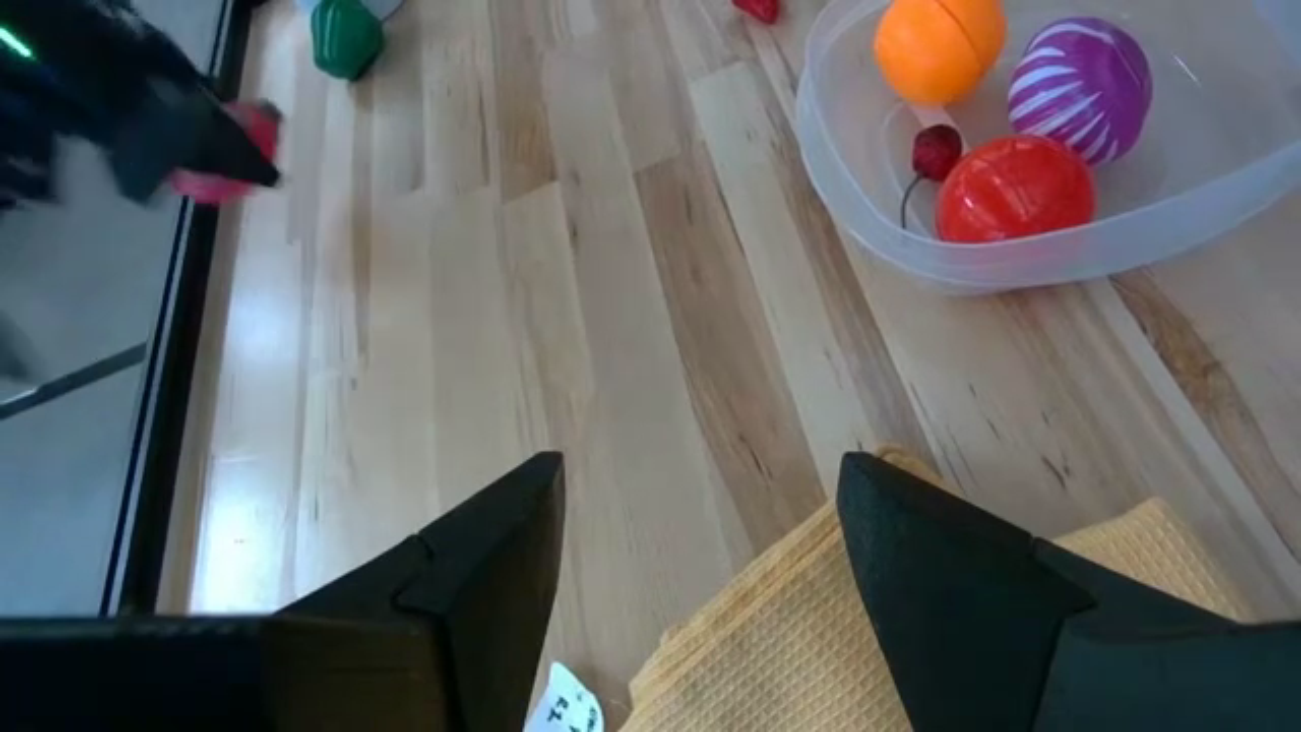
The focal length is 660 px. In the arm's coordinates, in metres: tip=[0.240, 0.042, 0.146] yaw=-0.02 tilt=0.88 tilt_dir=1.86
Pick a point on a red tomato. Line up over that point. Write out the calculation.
Red tomato: pixel (1019, 186)
Spot straight below the gripper: (823, 593)
Error right in the picture ≈ 0.089 m
Error up in the picture ≈ 0.141 m
Picture right, in the arm's axes = (cos(yaw), sin(yaw)) = (cos(-0.02), sin(-0.02)) = (1.000, -0.020)
Picture up, in the arm's axes = (-sin(yaw), cos(yaw)) = (0.020, 1.000)
Move = error right × picture right + error up × picture up = 0.089 × (1.000, -0.020) + 0.141 × (0.020, 1.000) = (0.092, 0.139) m
Goal = tip + move = (0.240, 0.042) + (0.092, 0.139) = (0.332, 0.181) m
Distance to move = √(0.092² + 0.139²) = 0.167 m
Already lined up (within 0.02 m)? 0.167 ≥ 0.02, so no
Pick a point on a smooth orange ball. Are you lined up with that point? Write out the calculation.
Smooth orange ball: pixel (942, 37)
Spot straight below the gripper: (823, 593)
Error right in the picture ≈ 0.078 m
Error up in the picture ≈ 0.221 m
Picture right, in the arm's axes = (cos(yaw), sin(yaw)) = (cos(-0.02), sin(-0.02)) = (1.000, -0.020)
Picture up, in the arm's axes = (-sin(yaw), cos(yaw)) = (0.020, 1.000)
Move = error right × picture right + error up × picture up = 0.078 × (1.000, -0.020) + 0.221 × (0.020, 1.000) = (0.082, 0.219) m
Goal = tip + move = (0.240, 0.042) + (0.082, 0.219) = (0.322, 0.261) m
Distance to move = √(0.082² + 0.219²) = 0.234 m
Lined up (within 0.02 m)? 0.234 ≥ 0.02, so no
